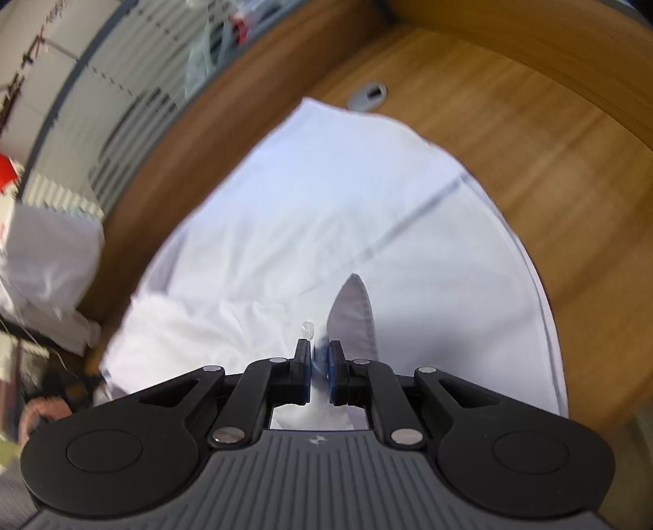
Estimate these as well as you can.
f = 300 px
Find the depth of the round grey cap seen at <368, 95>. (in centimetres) 31.9
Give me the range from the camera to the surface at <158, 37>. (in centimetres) 31.1
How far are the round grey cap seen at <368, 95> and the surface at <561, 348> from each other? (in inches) 13.1
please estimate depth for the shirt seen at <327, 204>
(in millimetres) 290
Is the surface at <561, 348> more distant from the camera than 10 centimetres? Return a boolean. True
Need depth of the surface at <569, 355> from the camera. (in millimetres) 132
